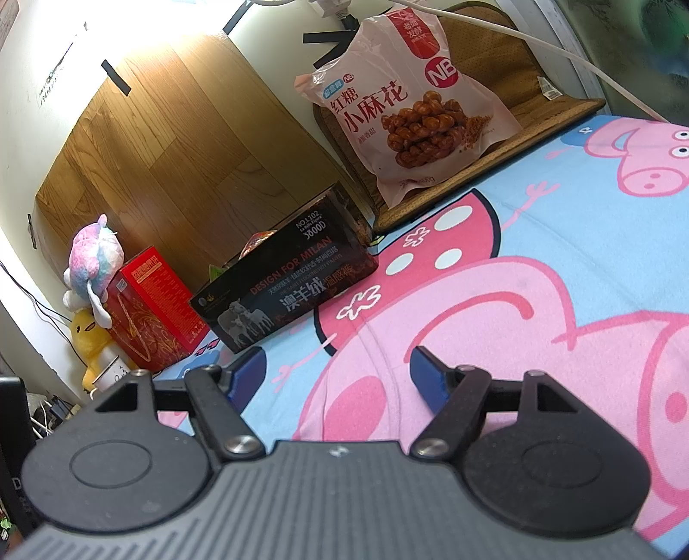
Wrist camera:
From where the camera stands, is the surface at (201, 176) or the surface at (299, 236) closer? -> the surface at (299, 236)
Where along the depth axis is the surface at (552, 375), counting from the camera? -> 4.1 inches
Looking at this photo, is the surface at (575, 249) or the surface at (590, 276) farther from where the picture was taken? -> the surface at (575, 249)
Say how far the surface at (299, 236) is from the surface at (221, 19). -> 17.0 inches
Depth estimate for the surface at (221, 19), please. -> 15.1 inches
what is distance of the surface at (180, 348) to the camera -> 20.3 inches
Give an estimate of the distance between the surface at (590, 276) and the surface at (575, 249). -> 1.0 inches
